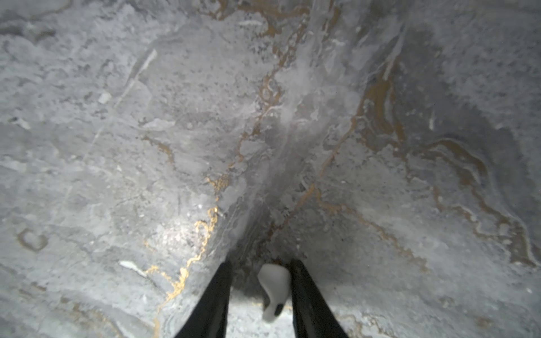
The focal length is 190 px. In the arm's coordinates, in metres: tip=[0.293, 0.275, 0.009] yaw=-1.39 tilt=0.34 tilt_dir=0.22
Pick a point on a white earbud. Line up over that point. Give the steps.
White earbud: at (273, 276)
Spot straight below the gripper: (258, 272)
Gap right in the image ≈ 0.008 m
Gap up in the image ≈ 0.000 m
Image right, in the arm's axes = (cos(yaw), sin(yaw)) = (cos(-1.39), sin(-1.39)) = (0.180, -0.984)
Image up, in the arm's axes = (-sin(yaw), cos(yaw)) = (0.984, 0.180)
Move = gap right * image right + gap up * image up = 0.008 * (0.180, -0.984) + 0.000 * (0.984, 0.180) = (0.001, -0.008) m
Goal = tip + move = (0.293, 0.275) + (0.001, -0.008) = (0.294, 0.267) m
Distance to move = sqrt(0.001^2 + (-0.008)^2) = 0.008 m
Lined up before moving (within 0.02 m)? 0.008 < 0.02, so yes
